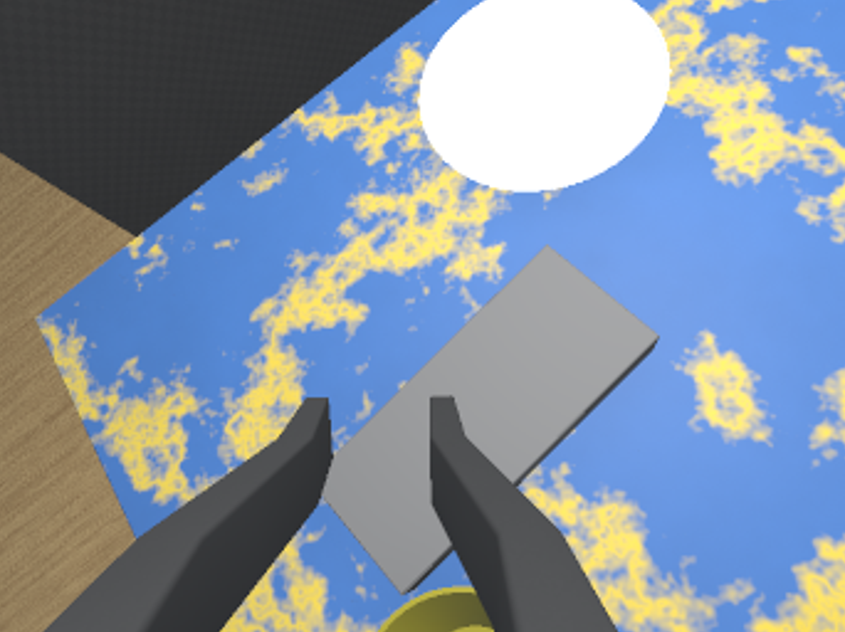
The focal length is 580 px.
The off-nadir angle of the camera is 24°.
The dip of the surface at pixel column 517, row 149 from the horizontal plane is 0°.
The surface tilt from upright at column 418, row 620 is 30°.
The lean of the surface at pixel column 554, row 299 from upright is 90°.
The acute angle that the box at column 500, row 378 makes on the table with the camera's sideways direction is 43°.
